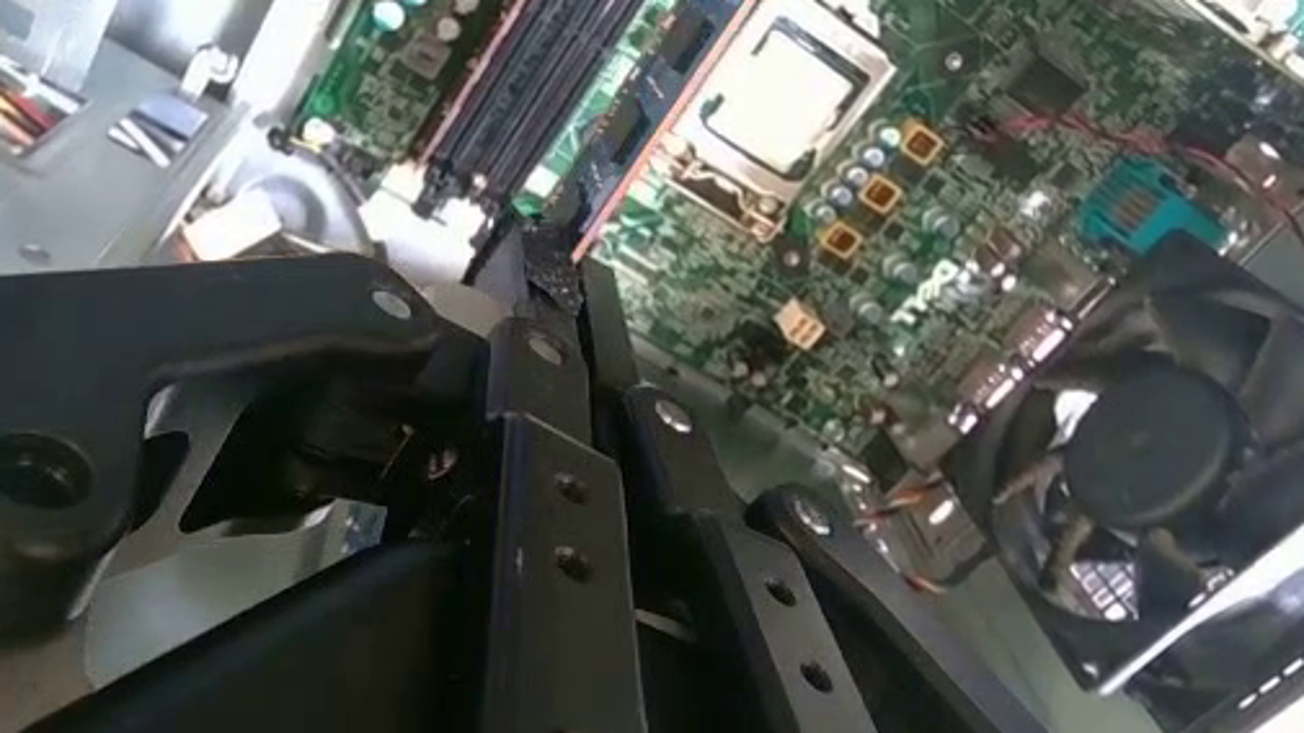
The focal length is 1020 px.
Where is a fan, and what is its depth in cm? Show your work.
Pixel: (1171, 471)
Edges: (1021, 582), (1302, 319)
Size in pixels = √((1302 − 1021)² + (582 − 319)²) = 385 px
True size ≈ 9.0 cm
Distance from the camera = focal length × true size ÷ size in pixels = 1020 × 9.0 ÷ 385 = 23.8 cm
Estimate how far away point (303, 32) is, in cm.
29.8
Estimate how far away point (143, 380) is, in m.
0.081
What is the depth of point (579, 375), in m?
0.126
